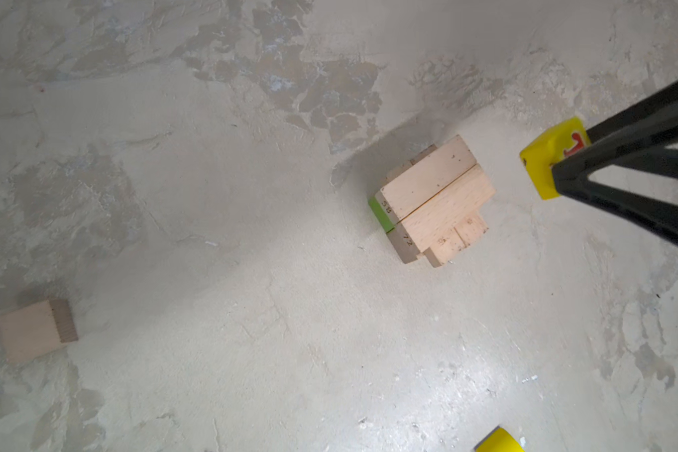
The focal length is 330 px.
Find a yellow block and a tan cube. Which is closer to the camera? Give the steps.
Yellow block: at (562, 139), depth ≈ 17.3 cm
Tan cube: at (37, 328), depth ≈ 21.4 cm
Depths: 17.3 < 21.4
Answer: yellow block
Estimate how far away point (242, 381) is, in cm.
24.9
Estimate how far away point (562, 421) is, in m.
0.291
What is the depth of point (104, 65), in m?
0.263
